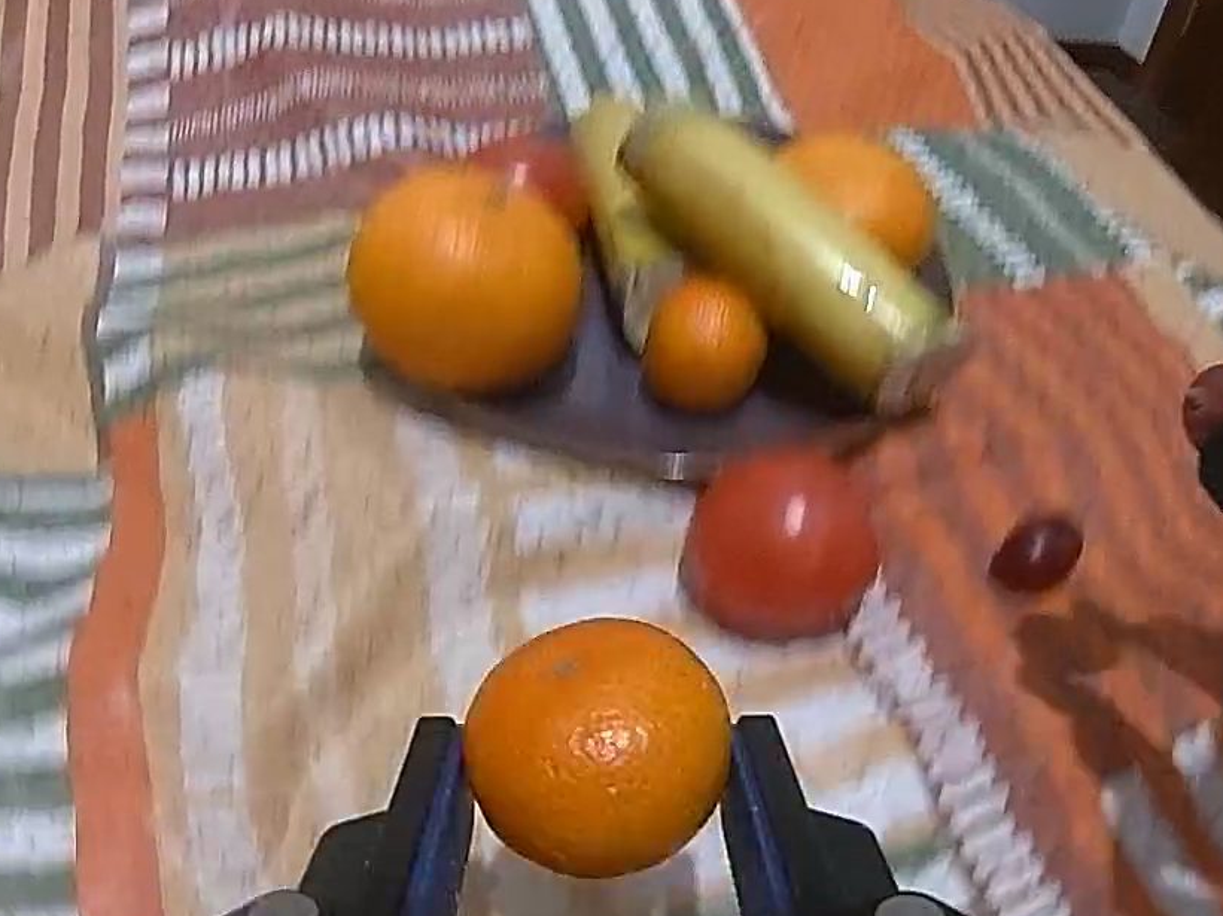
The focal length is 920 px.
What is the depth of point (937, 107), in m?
0.41
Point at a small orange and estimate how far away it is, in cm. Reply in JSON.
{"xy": [861, 179], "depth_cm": 26.9}
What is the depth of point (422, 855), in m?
0.09
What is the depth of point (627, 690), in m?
0.11
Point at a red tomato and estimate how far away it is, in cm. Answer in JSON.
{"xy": [778, 548], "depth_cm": 20.4}
